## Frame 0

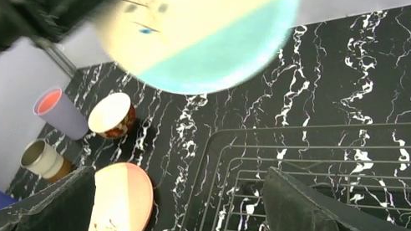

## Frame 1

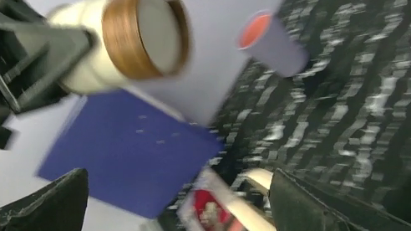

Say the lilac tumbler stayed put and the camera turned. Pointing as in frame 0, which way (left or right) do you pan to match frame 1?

left

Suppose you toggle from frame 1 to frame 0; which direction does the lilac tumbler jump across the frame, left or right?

left

